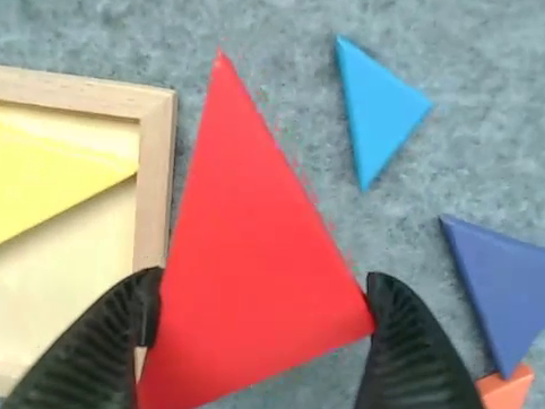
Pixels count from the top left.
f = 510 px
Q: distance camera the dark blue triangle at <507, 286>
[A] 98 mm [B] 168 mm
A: [B] 168 mm
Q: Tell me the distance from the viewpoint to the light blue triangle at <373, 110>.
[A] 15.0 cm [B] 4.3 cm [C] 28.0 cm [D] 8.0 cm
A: [A] 15.0 cm
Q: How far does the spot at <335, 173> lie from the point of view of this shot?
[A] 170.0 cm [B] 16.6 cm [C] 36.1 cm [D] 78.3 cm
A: [B] 16.6 cm
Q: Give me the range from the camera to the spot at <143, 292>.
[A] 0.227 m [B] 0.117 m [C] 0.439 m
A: [B] 0.117 m
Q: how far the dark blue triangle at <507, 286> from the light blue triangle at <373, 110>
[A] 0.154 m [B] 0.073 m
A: [B] 0.073 m
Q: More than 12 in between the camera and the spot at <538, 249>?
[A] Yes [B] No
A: [B] No
